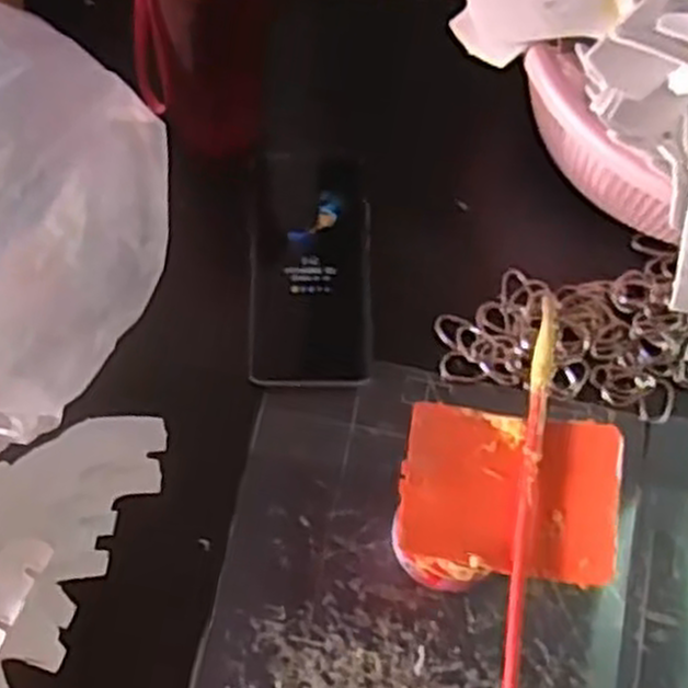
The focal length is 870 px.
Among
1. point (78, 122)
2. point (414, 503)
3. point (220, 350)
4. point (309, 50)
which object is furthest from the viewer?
point (309, 50)

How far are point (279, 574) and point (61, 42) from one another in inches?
12.67

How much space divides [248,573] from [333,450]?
9.0 centimetres

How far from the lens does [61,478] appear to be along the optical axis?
19.09 inches

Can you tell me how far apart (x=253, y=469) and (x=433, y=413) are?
11.9cm

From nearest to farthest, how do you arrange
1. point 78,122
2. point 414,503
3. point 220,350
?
point 414,503, point 78,122, point 220,350

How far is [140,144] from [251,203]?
99mm

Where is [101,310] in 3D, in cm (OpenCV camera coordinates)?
(-13.1, -1.8, 46.3)

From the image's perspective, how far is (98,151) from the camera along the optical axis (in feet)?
1.56

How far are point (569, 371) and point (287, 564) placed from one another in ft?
0.66

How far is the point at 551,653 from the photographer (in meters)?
0.47

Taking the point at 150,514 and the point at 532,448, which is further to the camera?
the point at 150,514

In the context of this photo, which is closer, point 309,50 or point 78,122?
point 78,122

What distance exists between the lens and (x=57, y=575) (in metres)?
0.46

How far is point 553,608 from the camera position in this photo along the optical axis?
486 millimetres

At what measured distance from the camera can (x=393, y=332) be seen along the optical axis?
59.4 centimetres

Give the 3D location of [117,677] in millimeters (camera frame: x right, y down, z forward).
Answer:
(-124, 183, 452)

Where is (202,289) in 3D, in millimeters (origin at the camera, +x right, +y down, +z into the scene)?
(-90, -33, 549)

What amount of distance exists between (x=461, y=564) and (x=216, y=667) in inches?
5.71

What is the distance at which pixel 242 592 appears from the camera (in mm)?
469

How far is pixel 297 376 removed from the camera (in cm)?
52.7

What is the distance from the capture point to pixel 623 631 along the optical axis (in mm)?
484
